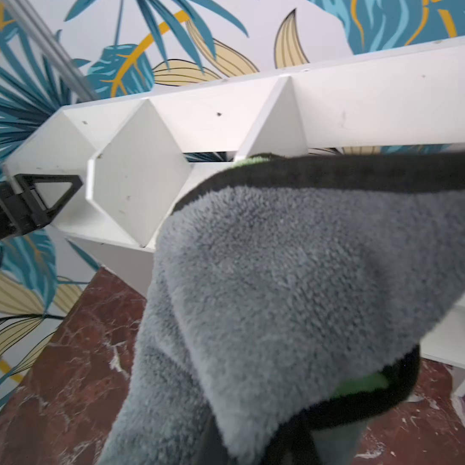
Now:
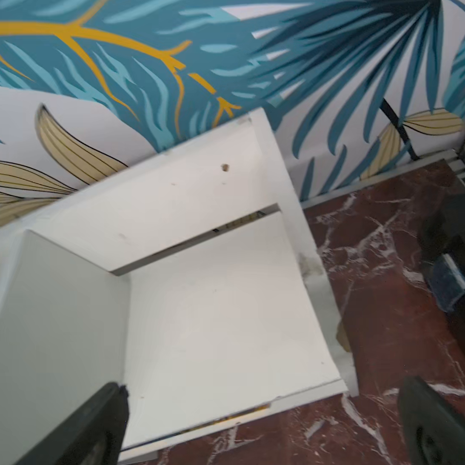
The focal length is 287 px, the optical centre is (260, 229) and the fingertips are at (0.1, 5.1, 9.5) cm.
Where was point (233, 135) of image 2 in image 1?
out of view
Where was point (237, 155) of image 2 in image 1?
out of view
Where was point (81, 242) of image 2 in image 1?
[313, 107]
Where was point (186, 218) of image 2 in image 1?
[409, 120]
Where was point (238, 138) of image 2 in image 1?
out of view
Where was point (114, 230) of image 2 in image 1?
[343, 105]
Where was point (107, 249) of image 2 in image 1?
[324, 123]
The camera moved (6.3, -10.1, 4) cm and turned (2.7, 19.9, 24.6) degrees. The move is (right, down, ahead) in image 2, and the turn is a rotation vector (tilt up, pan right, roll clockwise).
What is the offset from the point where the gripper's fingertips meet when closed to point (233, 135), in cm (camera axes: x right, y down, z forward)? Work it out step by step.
Match in image 1: out of view, so can't triangulate
Depth by eye ≈ 19.6 cm
Right of the camera ≈ -1.8 cm
Down from the camera ≈ -6.0 cm
From the fingertips = (right, down, depth) - fingertips = (-1.8, -6.0, 19.6) - (0.1, 5.1, 9.5) = (-1.9, -11.1, 10.1) cm
Would closing now pinch that exact spot? no
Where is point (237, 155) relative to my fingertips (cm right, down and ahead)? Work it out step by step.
Match in image 1: out of view, so can't triangulate
Depth by eye ≈ 20.9 cm
Right of the camera ≈ -1.7 cm
Down from the camera ≈ -5.1 cm
From the fingertips = (right, down, depth) - fingertips = (-1.7, -5.1, 20.9) - (0.1, 5.1, 9.5) = (-1.8, -10.2, 11.4) cm
Would closing now pinch that exact spot? no
